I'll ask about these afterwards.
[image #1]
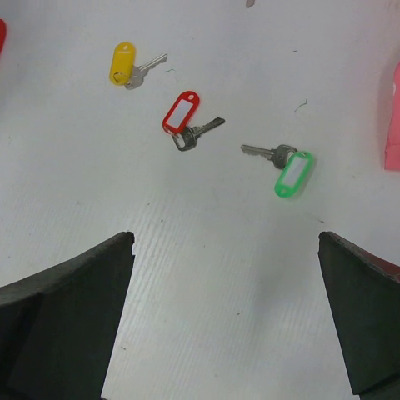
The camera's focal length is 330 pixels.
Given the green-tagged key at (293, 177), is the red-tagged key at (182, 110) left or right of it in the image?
Left.
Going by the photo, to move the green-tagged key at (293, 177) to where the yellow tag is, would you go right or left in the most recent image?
Left.
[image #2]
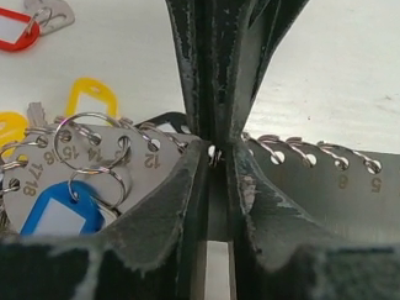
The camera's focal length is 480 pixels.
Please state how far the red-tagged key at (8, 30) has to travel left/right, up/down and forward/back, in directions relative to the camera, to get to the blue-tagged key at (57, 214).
Right: 0.055 meters, down: 0.067 meters, back: 0.087 meters.
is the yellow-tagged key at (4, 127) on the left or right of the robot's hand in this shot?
Left.
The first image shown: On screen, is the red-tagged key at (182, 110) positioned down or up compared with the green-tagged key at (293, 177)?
Up.
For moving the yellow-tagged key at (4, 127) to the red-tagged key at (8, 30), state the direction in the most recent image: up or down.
Up.
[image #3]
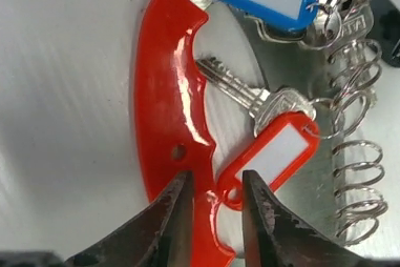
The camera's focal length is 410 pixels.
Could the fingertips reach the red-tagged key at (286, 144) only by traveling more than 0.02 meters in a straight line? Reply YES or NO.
YES.
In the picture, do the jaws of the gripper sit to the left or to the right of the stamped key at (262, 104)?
Left.
